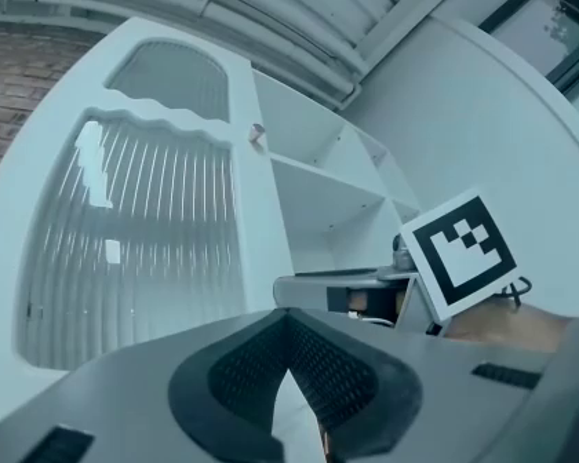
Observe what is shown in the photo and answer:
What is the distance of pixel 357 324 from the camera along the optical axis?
0.090 meters

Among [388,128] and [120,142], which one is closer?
[120,142]

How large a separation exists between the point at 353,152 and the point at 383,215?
241 mm

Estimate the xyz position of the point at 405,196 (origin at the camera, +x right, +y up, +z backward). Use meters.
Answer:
(0.455, 0.129, -0.748)

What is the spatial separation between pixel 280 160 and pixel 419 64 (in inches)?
53.31

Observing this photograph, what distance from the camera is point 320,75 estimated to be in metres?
0.984

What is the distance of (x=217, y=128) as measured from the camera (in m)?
0.247

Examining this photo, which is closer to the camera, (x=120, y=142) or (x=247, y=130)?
(x=120, y=142)

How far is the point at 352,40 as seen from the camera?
111.0 centimetres

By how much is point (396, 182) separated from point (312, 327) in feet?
2.767

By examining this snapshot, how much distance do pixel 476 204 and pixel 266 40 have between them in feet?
3.724

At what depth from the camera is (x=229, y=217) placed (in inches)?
8.75

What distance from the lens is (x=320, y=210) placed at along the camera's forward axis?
1.700 ft

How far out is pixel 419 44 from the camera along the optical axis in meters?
0.893

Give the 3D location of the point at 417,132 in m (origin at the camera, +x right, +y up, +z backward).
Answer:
(0.716, 0.532, -0.979)

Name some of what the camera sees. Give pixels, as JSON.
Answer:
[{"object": "door", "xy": [142, 228]}]

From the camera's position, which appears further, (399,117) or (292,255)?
(399,117)

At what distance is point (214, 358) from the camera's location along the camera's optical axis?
0.203 ft
